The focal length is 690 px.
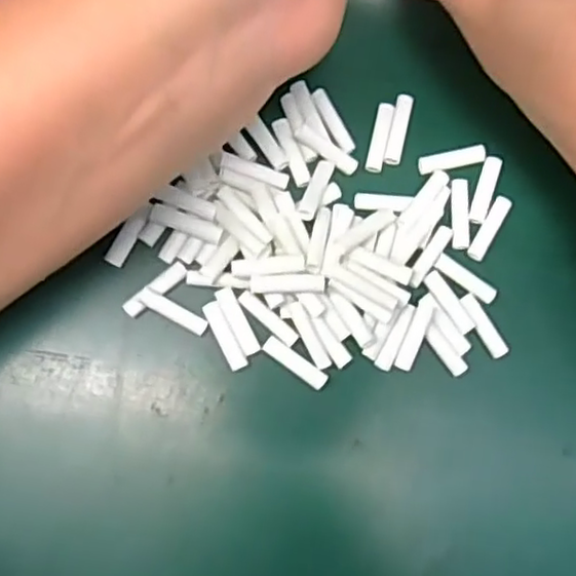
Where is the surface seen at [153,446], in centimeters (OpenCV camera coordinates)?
(-4.2, 4.9, 21.5)

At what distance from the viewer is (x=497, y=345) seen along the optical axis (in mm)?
223

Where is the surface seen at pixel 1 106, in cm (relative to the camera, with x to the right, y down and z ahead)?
(-6.1, -3.9, 15.3)

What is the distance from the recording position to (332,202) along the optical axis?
0.743ft

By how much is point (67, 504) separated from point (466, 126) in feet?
0.579

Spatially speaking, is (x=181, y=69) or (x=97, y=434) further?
(x=97, y=434)

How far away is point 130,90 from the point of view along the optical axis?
162 millimetres

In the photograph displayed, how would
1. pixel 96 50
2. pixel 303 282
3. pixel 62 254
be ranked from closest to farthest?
pixel 96 50 < pixel 62 254 < pixel 303 282

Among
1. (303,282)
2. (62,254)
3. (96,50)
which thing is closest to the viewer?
(96,50)

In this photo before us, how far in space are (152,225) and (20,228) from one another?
0.184ft

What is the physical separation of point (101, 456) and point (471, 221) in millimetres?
141

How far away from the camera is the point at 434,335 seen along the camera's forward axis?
8.71 inches

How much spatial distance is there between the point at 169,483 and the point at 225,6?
0.138m

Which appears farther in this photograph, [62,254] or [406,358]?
[406,358]

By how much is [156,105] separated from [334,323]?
3.50 inches

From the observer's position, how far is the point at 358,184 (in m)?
0.229

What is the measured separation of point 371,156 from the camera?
23.0 centimetres

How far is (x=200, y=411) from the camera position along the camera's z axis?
218mm

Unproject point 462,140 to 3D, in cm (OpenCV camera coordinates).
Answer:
(5.9, -5.0, 23.2)

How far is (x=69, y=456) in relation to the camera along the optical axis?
0.214 metres

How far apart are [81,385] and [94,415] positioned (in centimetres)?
1.0

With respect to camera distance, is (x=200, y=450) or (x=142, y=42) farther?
(x=200, y=450)

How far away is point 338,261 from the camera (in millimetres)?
219
